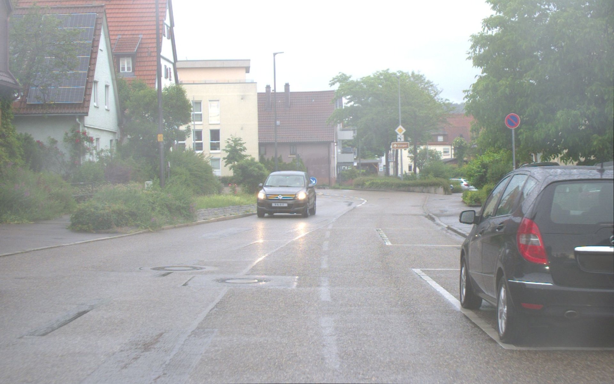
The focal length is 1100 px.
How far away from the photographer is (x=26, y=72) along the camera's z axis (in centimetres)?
3680

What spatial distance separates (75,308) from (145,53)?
52143mm

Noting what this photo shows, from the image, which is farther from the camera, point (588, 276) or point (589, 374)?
point (588, 276)

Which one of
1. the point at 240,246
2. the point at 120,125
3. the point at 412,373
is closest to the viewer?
the point at 412,373

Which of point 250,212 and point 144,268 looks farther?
point 250,212

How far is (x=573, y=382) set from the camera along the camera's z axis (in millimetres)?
8563

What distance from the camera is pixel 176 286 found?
46.9ft

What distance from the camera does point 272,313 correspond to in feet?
38.6

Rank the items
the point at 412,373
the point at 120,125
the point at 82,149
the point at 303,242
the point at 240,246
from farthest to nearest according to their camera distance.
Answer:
the point at 120,125
the point at 82,149
the point at 303,242
the point at 240,246
the point at 412,373

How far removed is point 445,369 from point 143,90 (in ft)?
144

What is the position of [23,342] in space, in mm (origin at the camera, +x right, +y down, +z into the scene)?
(-2443, 1333, 9516)

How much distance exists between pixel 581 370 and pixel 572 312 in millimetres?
507

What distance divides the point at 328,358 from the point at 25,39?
1220 inches

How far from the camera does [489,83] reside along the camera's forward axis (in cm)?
3631

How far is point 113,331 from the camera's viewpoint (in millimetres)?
10279

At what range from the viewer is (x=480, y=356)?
9144mm

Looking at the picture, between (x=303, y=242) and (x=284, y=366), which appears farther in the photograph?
(x=303, y=242)

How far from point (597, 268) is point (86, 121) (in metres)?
37.5

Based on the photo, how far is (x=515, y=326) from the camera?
979 centimetres

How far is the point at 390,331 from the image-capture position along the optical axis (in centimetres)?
1052

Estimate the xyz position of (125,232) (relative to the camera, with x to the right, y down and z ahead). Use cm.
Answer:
(-429, 107, 2624)

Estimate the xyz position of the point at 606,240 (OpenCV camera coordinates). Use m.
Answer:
(2.58, 0.44, 9.37)

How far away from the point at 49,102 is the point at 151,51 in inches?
757
